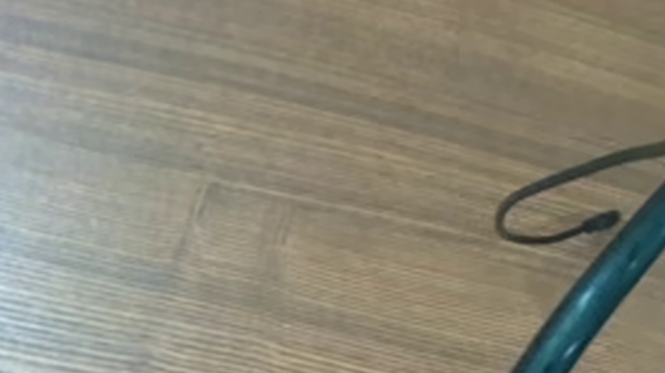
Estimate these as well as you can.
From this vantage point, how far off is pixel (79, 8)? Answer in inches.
15.4 in
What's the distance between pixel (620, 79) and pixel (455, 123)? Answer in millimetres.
95 mm
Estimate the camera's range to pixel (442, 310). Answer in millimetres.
348 mm
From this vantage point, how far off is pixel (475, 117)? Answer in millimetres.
391 mm
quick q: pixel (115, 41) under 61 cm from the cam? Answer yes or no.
yes
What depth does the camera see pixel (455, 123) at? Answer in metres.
0.388 m
